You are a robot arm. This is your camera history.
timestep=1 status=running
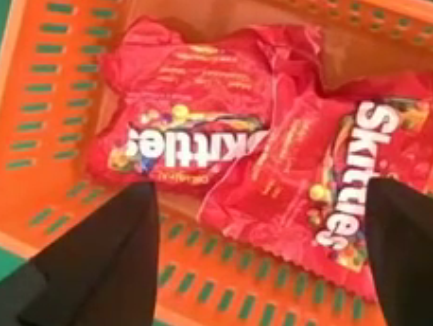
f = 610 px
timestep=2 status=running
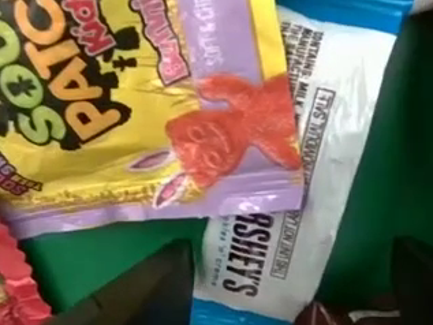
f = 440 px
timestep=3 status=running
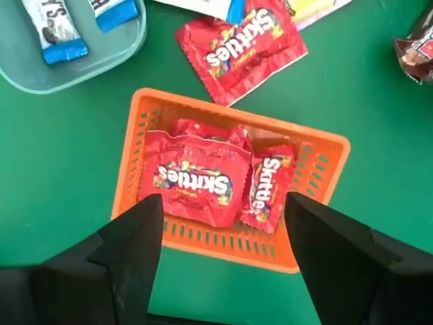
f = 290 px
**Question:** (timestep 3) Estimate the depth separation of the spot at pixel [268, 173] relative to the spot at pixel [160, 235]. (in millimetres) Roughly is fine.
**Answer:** 153 mm.

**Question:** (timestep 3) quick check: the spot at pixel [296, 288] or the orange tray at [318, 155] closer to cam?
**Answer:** The orange tray at [318, 155].

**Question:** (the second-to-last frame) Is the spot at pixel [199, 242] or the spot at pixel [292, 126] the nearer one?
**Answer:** The spot at pixel [292, 126].

